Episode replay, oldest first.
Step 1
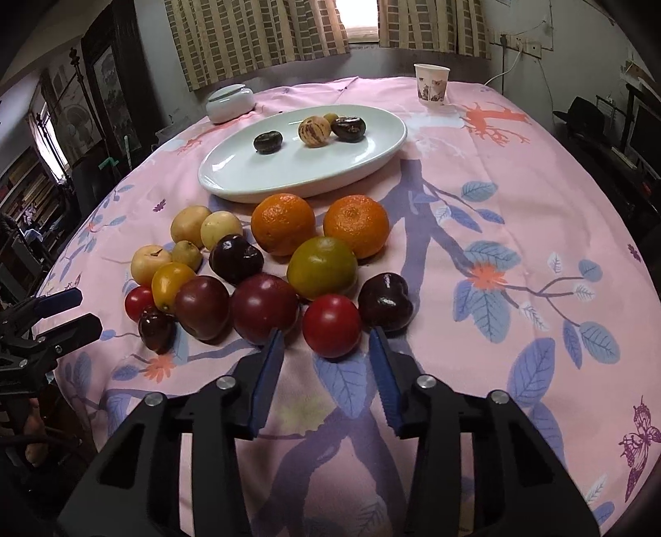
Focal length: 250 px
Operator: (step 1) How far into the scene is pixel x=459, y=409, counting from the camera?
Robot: 0.064 metres
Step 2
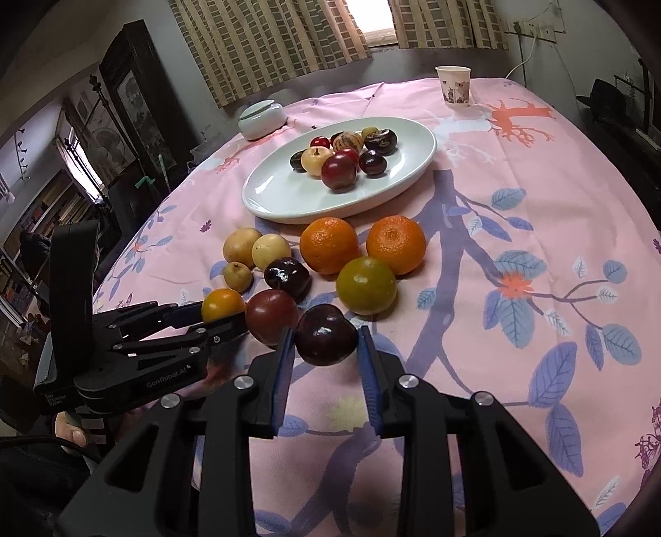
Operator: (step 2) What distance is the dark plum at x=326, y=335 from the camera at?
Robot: 0.112 metres
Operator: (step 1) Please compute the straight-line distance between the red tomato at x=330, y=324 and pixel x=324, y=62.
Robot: 1.290 metres
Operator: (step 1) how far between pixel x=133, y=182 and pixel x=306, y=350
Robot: 0.538 metres
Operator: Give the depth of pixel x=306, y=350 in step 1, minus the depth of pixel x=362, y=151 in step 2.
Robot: -0.184 metres
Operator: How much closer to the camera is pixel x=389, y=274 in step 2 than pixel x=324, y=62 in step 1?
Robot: 0.757 metres
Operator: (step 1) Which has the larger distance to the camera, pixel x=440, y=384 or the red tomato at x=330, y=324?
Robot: The red tomato at x=330, y=324
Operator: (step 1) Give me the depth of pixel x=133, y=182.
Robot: 0.403 metres
